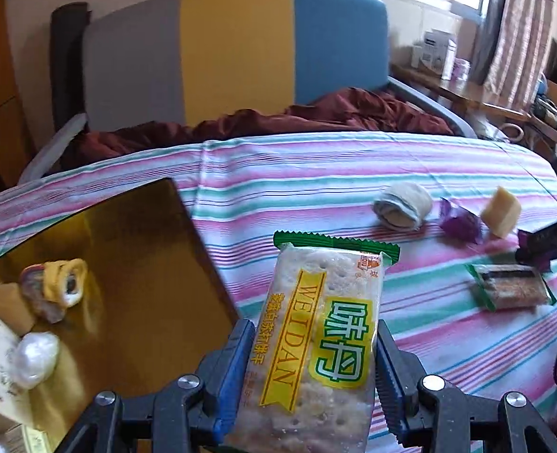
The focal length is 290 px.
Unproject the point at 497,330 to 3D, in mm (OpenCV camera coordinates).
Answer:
(212, 98, 210)

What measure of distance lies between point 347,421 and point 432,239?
28.9 centimetres

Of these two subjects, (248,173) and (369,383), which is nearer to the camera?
(369,383)

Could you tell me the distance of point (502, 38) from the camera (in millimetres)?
1005

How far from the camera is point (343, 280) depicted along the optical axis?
0.377 ft

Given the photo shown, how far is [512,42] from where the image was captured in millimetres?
973

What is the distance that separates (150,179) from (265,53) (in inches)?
27.48

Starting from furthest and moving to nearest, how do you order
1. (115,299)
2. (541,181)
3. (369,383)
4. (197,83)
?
(197,83) > (541,181) > (115,299) > (369,383)

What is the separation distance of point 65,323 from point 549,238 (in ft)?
1.663

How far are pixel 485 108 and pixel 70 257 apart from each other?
51.02 inches

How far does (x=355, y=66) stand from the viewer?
3.049ft

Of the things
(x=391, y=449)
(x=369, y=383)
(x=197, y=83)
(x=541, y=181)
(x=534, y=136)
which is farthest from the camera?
(x=534, y=136)

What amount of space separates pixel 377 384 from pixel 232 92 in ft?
3.242

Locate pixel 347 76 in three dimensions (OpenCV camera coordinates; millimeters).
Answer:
(237, -555, 946)

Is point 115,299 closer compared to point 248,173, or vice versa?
point 115,299

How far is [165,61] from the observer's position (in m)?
0.811

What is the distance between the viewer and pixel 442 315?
0.756ft

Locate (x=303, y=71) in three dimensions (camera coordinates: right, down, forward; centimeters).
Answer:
(7.5, -54.3, 91.4)

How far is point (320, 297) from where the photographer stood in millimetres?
110

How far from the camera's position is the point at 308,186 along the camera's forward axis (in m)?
0.384

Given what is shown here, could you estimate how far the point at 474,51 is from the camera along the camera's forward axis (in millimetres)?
1196

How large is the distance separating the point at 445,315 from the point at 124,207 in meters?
0.351

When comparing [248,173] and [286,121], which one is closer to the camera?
[248,173]
